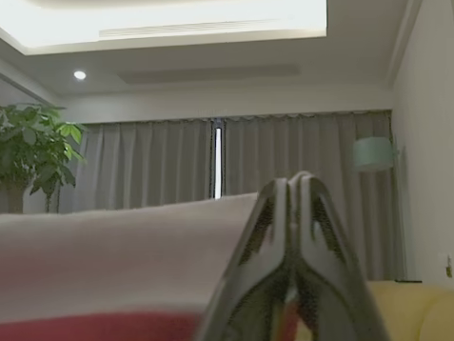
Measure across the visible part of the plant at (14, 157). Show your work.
True size: about 63.8 cm
Edges: (4, 188), (33, 103)
Size in pixels = sqrt((33 - 4)^2 + (188 - 103)^2) = 90 px
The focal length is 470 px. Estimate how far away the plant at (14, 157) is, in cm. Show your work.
Depth = focal length * true size / size in pixels = 470 * 63.8 / 90 = 333.2 cm
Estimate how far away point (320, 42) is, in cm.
340.8
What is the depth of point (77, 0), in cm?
311.4
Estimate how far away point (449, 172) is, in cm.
221.3
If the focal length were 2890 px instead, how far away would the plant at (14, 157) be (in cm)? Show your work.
Depth = focal length * true size / size in pixels = 2890 * 63.8 / 90 = 2048.7 cm
